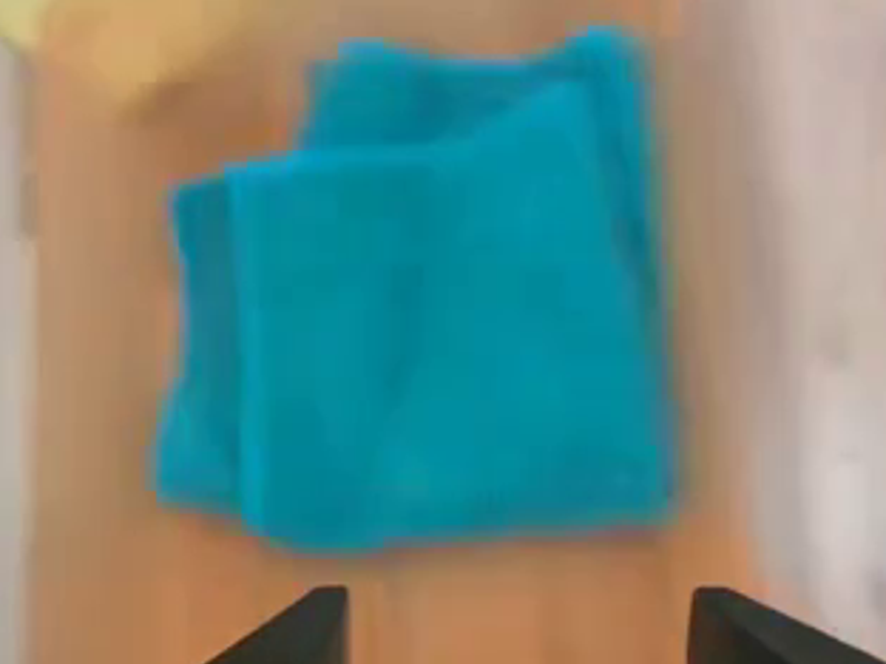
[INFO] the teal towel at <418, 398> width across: 15.3 centimetres
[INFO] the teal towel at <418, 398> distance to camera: 28.5 centimetres
